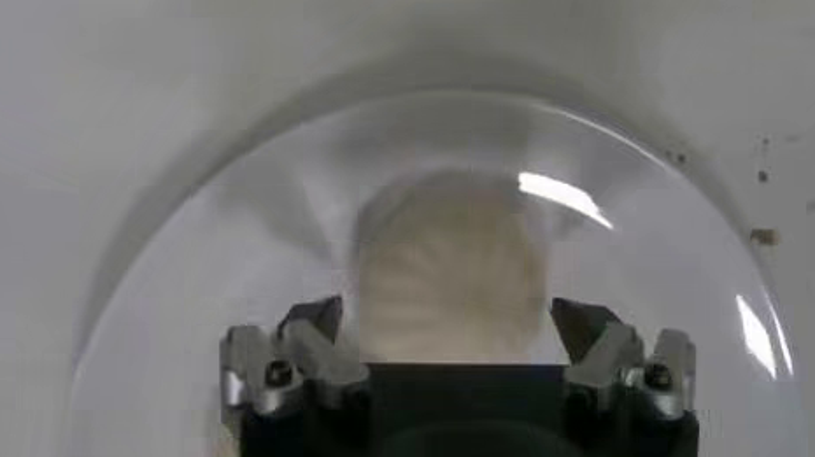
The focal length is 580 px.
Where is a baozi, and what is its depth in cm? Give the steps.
Pixel: (449, 272)
Endpoints: (356, 267), (544, 267)
Span in the image = 544 - 356 = 188 px
True span ~ 8.1 cm
Depth = focal length * true span / span in the image = 580 * 8.1 / 188 = 25.0 cm
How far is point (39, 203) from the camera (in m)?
0.234
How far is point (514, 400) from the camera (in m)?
0.148
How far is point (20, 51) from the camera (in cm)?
23.3
